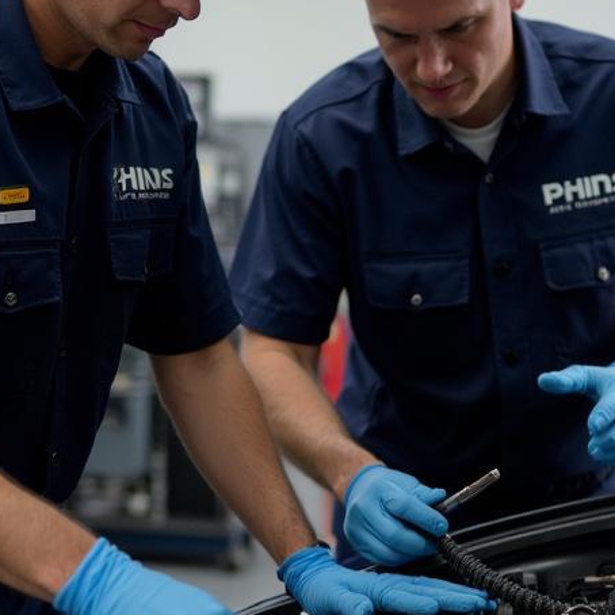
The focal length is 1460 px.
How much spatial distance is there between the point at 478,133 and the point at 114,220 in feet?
2.17

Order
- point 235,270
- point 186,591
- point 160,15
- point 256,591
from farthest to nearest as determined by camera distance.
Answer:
point 256,591
point 235,270
point 160,15
point 186,591

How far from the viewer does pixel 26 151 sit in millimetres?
1506

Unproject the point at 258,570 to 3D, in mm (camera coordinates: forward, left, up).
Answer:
(5768, 194, -1032)

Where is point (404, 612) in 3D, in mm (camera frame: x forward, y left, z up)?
(1386, -91, -287)

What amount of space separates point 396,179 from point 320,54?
6239mm

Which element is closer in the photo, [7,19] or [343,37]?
[7,19]

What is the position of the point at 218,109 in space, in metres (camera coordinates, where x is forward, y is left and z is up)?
(8.31, 0.51, 1.13)

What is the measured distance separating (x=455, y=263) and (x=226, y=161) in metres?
5.87

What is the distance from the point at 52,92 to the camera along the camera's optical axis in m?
1.50

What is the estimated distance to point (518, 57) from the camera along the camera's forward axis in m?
2.05

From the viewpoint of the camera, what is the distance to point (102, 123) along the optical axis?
1.59 m

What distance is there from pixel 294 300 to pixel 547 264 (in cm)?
37

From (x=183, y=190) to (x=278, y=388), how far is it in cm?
43

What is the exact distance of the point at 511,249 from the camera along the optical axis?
6.65 feet

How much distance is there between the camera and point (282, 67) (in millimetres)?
8210

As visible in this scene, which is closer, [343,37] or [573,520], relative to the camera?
[573,520]

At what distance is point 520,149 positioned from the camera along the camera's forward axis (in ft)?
6.72

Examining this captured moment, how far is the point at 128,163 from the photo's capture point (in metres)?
1.63

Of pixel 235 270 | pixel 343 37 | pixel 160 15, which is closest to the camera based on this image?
pixel 160 15

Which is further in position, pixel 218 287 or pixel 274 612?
pixel 218 287

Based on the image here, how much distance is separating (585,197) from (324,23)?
20.7 feet

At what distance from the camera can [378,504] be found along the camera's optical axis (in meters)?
1.62
